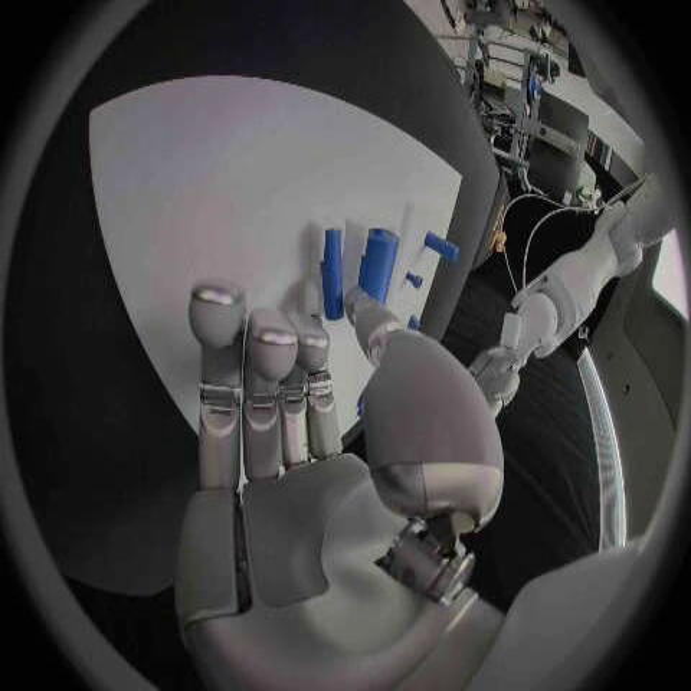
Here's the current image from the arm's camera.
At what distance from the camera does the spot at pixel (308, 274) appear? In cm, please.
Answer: approximately 14.3 centimeters
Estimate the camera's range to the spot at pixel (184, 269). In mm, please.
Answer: approximately 81 millimeters
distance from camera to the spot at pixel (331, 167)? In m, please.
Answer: approximately 0.111 meters
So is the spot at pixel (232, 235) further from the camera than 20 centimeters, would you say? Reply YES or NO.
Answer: NO
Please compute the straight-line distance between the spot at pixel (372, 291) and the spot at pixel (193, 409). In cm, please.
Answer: approximately 16.5 centimeters
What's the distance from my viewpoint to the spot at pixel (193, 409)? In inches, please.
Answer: approximately 4.8 inches
